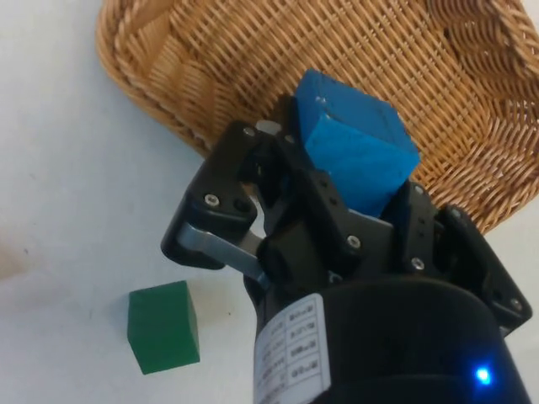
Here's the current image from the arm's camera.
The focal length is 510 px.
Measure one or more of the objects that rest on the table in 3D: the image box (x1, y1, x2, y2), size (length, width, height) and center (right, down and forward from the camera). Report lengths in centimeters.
green cube: [127, 281, 200, 375], [5.2, 4.8, 5.0], [-8.8, 10.4, 43.4] cm

